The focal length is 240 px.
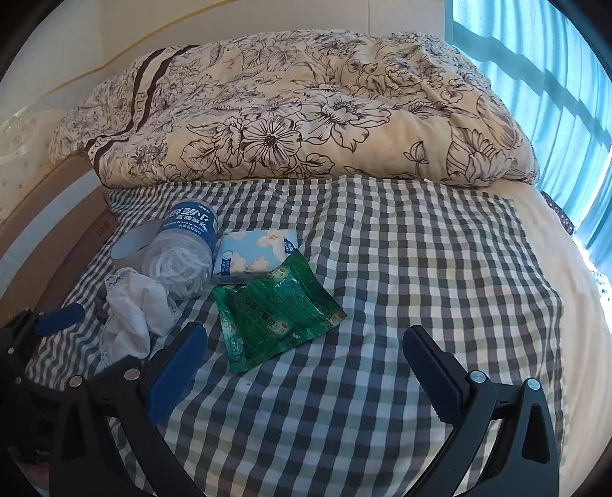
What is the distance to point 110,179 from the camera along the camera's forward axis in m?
0.360

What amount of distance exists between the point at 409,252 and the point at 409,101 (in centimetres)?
23.3

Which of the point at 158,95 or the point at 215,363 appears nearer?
the point at 215,363

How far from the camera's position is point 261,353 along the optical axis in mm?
155

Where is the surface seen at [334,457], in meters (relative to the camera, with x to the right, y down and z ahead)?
(0.017, 0.121, 0.104)

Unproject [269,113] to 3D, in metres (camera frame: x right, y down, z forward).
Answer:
(-0.054, -0.212, 0.302)

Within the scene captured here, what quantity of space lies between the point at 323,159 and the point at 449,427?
30.7 centimetres

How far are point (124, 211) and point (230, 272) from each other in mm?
305

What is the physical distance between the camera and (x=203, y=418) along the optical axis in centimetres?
11.9

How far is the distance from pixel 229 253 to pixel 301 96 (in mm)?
295

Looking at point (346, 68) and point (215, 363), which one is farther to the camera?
point (346, 68)

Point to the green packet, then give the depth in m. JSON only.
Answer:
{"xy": [274, 312], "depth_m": 0.163}

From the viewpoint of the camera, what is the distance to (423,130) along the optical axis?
0.778 ft

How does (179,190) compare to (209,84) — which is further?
(209,84)

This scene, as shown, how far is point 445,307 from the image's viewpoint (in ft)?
0.543

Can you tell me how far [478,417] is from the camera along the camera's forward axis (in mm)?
41

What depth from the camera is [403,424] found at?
0.370 feet

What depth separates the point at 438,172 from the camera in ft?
0.836
